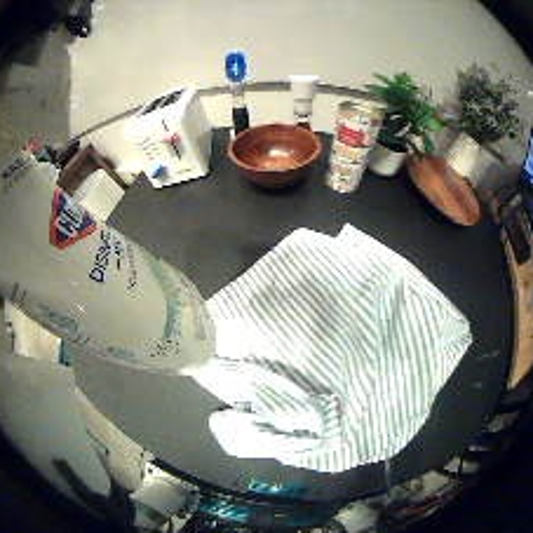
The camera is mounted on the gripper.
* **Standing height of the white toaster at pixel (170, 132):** 183 mm
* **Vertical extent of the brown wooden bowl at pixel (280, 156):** 93 mm
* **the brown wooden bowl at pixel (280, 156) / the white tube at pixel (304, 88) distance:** 168 mm
